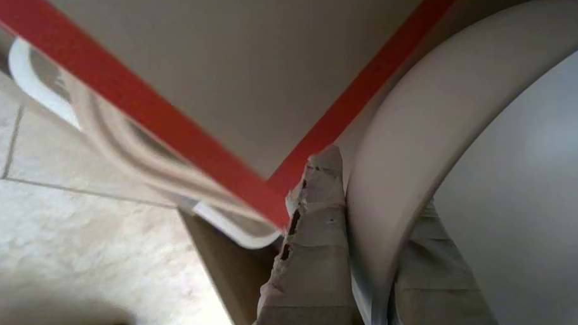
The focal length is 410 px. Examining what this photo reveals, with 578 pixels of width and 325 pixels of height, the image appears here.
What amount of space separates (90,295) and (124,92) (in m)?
0.636

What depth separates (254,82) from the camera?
121mm

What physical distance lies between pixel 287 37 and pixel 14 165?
0.552 meters

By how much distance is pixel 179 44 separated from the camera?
0.109m

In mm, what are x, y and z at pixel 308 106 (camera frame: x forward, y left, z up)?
(131, -6, 17)

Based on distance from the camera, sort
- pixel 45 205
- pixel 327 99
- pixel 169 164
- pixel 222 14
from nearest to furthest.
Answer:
pixel 222 14, pixel 327 99, pixel 169 164, pixel 45 205

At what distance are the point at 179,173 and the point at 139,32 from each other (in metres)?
0.126

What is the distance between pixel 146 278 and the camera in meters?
0.674

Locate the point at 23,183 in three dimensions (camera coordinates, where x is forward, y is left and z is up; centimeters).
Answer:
(55.8, 34.2, -2.8)

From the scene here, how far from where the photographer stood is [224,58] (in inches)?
4.52

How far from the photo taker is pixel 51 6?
0.097 metres

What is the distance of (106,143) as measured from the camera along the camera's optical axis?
208 mm

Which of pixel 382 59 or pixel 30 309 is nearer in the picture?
pixel 382 59

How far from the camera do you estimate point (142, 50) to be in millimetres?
107

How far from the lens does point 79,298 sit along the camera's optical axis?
0.640 metres

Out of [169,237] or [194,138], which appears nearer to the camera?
[194,138]

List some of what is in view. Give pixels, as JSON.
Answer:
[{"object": "dish", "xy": [552, 175]}]

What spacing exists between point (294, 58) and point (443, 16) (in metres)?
0.056
